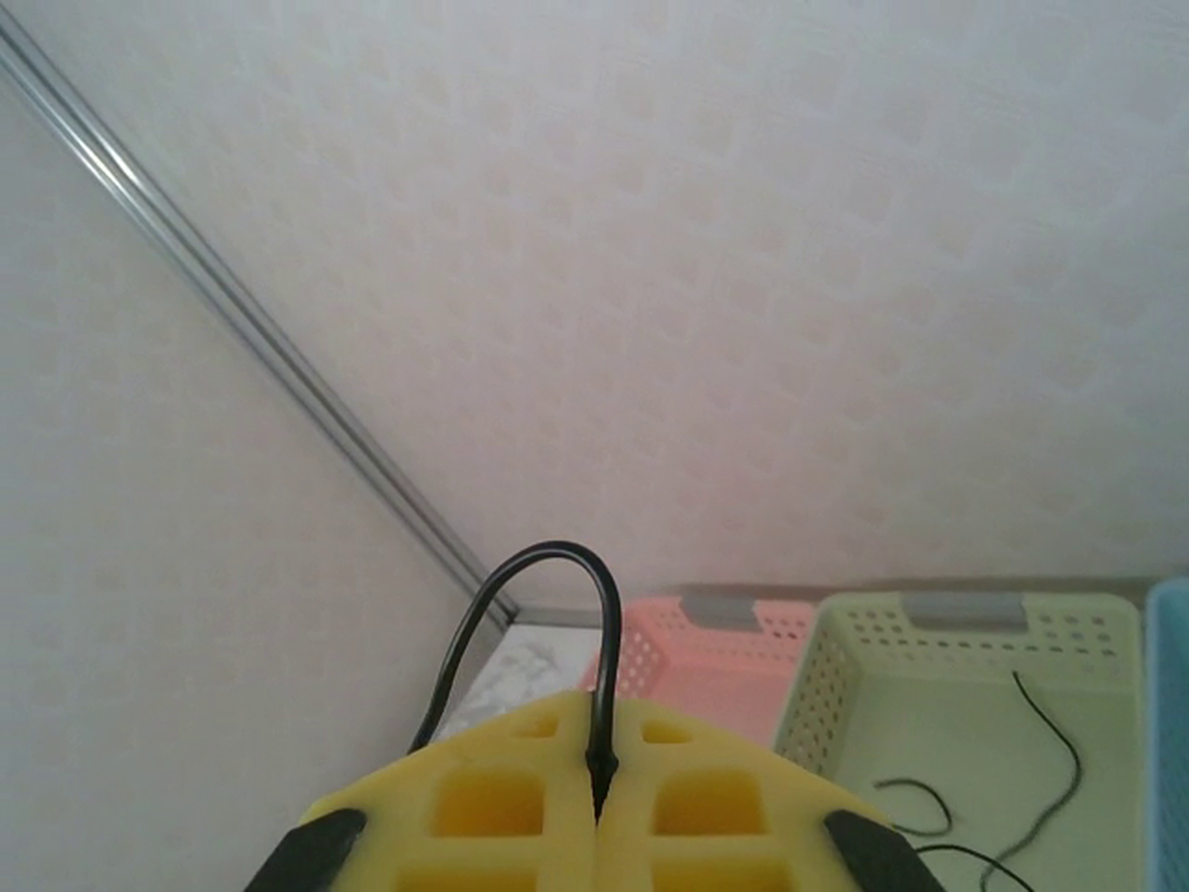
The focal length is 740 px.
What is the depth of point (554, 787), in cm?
6.8
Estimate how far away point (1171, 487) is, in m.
0.442
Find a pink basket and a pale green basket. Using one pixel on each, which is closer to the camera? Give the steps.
Pink basket: at (712, 658), depth ≈ 69.7 cm
Pale green basket: at (905, 692), depth ≈ 57.0 cm
Compare the depths: 57.0 < 69.7
Answer: pale green basket
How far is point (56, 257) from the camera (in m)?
0.689
